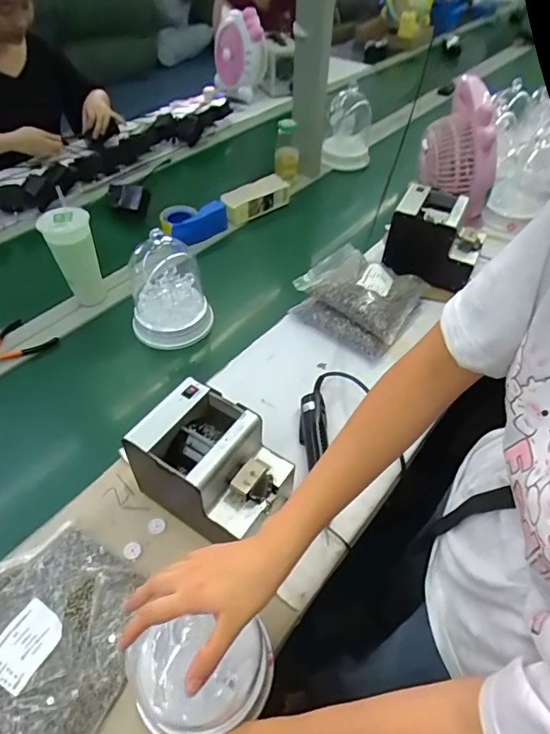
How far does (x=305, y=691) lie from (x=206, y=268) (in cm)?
101.2

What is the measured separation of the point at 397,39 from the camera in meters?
2.069

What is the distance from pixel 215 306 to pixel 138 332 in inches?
19.72

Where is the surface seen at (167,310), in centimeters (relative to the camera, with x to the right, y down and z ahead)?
(-20.4, -10.8, 88.5)

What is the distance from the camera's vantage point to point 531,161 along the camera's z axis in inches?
45.06

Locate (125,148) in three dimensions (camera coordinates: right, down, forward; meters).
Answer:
(-0.439, -0.642, 1.366)

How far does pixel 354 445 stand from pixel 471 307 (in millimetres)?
151

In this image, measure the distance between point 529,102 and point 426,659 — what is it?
59.93 inches

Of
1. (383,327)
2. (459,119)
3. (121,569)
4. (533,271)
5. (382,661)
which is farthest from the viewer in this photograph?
(459,119)

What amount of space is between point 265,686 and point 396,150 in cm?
159.1

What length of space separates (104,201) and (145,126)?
0.346 m

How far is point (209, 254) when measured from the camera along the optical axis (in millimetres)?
1134

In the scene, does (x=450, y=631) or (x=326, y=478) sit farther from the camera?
(x=450, y=631)

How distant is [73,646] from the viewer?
0.511 m

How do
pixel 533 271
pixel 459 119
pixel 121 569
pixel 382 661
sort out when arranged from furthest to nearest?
1. pixel 459 119
2. pixel 382 661
3. pixel 121 569
4. pixel 533 271

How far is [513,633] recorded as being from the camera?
417 mm

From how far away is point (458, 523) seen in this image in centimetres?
53.3

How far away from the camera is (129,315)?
969 mm

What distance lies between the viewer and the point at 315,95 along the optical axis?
1.195 m

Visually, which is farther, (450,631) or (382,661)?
(382,661)

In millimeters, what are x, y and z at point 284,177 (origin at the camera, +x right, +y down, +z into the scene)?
(25, -494, 1215)

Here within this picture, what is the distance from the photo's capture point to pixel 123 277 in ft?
3.356
